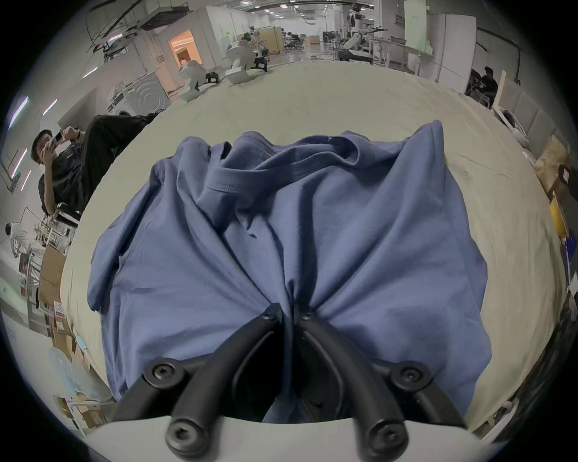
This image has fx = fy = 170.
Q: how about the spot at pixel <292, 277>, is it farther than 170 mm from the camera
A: No.
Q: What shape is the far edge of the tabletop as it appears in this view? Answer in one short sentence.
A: It appears as a rounded curve.
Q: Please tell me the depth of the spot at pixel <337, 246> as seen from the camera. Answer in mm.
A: 113
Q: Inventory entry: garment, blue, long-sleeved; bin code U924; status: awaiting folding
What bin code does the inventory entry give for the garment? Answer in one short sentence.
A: The bin code is U924.
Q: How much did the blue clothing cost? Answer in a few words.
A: Can't tell from the photo
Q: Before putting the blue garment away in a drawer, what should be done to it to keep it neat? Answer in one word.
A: Fold
